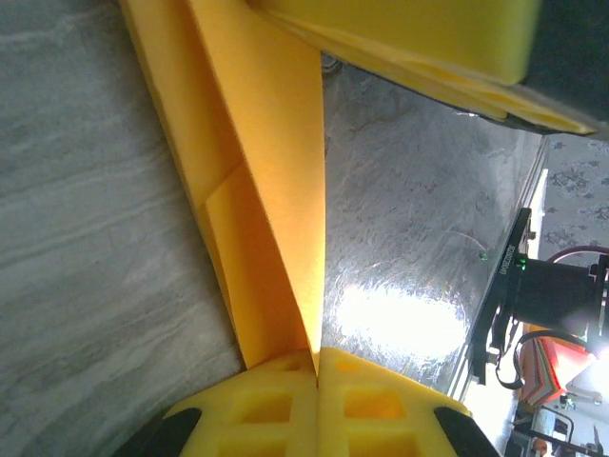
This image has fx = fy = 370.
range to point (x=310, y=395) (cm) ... 6.7
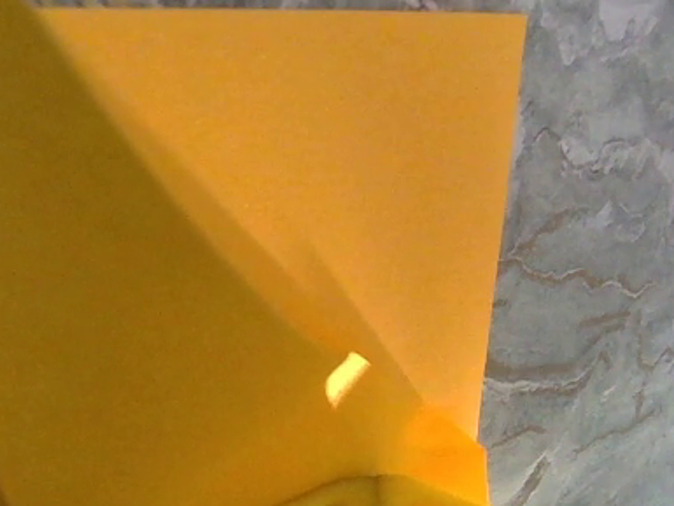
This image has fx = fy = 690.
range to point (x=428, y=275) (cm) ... 8.9
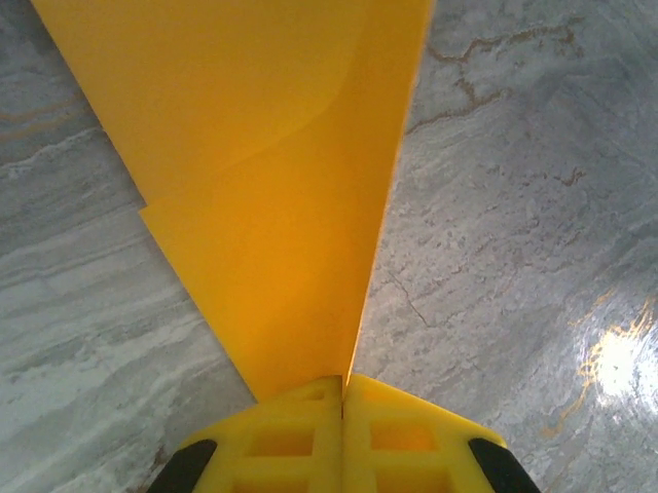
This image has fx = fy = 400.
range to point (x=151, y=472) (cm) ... 8.9
